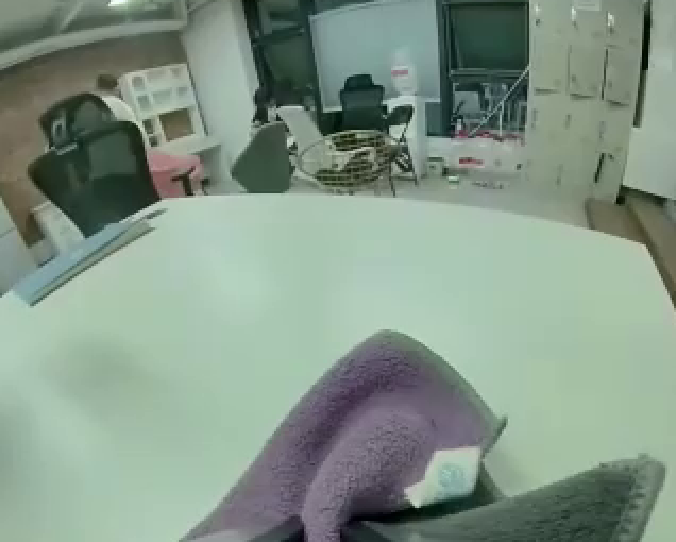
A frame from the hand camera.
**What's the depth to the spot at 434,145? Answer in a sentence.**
I'd say 358.7 centimeters.

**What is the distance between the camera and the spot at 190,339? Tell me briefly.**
Around 20.8 centimeters.

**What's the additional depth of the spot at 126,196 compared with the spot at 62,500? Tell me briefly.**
Around 112.6 centimeters, I think.

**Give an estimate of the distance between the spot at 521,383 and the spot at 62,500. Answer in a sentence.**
It's about 24.9 centimeters.

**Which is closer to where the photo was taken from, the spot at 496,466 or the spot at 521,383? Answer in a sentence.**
The spot at 496,466 is closer to the camera.

